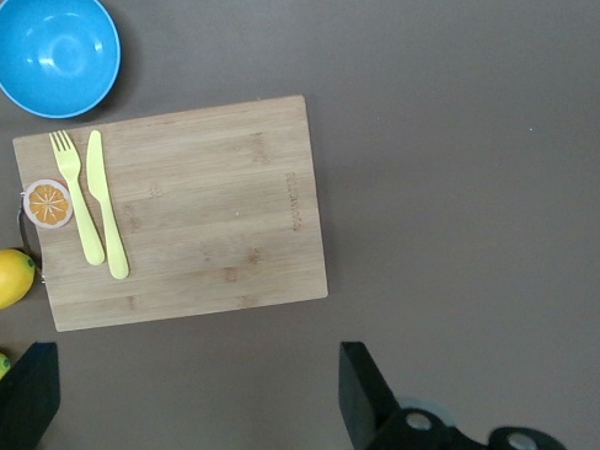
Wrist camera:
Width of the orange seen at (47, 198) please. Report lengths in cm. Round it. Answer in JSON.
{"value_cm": 6}
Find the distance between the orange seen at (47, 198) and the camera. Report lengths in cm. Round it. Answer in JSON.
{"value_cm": 54}
